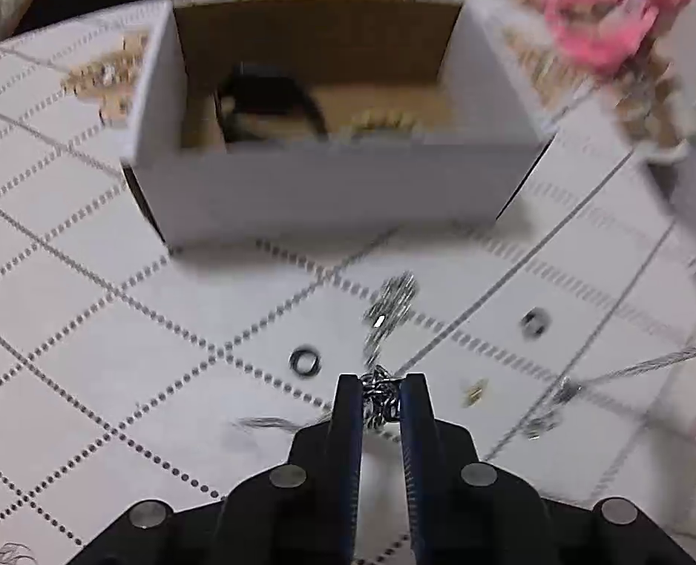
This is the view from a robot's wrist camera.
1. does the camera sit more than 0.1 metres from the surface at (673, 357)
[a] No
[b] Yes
[b] Yes
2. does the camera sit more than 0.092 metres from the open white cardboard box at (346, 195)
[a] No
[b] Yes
[b] Yes
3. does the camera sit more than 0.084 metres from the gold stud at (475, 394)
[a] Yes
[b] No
[a] Yes
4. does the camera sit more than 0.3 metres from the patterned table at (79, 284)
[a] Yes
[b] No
[b] No
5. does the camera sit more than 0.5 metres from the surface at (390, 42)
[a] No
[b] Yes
[a] No
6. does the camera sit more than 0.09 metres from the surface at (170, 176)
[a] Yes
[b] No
[a] Yes
